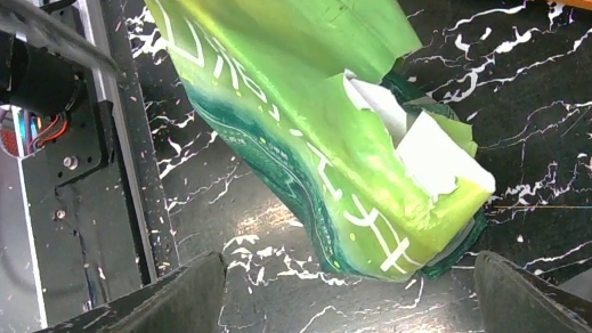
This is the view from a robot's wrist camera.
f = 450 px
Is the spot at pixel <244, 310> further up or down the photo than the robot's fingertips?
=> down
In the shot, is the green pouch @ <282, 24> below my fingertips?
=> no
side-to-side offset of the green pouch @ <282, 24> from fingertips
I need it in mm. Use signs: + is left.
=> +29
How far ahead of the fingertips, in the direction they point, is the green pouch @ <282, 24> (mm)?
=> 99
